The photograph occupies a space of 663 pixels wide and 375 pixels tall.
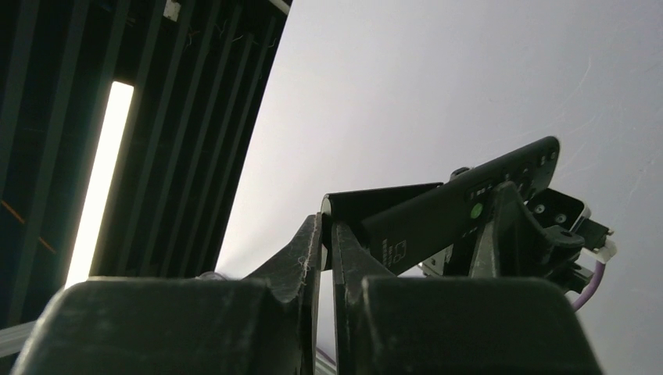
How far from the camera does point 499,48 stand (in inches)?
23.59

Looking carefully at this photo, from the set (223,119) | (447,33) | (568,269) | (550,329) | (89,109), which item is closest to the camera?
(550,329)

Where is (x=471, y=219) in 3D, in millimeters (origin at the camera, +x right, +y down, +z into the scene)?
(77, 17, 188)

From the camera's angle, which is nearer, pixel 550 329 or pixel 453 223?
pixel 550 329

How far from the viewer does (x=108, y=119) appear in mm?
1566

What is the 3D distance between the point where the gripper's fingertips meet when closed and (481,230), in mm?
98

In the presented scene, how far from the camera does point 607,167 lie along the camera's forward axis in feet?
1.744

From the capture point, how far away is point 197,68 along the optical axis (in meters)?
1.919

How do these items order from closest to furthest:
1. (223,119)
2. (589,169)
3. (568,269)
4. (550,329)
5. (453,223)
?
(550,329) < (453,223) < (568,269) < (589,169) < (223,119)

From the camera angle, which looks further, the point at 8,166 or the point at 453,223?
the point at 8,166

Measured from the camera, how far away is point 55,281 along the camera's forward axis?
165.0 centimetres

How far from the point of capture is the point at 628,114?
1.706ft

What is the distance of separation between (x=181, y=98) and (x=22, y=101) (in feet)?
2.270

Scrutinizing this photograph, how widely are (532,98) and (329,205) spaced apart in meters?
0.579

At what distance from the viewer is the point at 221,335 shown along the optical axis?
3.2cm

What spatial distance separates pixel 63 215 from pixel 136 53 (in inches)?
34.46

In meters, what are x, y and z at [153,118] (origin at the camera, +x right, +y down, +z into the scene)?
(-0.968, -0.379, 1.807)

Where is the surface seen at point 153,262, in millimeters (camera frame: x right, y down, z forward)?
(-1136, 464, 2121)

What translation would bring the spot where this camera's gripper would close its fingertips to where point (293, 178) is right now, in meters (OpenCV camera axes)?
(-0.090, -0.041, 0.641)

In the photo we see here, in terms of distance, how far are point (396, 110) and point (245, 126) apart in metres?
1.790

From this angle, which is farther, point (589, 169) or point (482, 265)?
point (589, 169)

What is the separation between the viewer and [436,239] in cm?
17.4

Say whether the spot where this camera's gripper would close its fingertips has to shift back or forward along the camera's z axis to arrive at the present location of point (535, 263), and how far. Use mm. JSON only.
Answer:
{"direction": "forward", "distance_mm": 72}

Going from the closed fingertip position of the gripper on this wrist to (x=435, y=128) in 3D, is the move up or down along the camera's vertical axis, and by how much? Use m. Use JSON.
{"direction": "up", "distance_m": 0.133}

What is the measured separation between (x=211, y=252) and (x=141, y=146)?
0.936 m

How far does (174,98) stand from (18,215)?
0.929 meters

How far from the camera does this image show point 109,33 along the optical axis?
1.523m
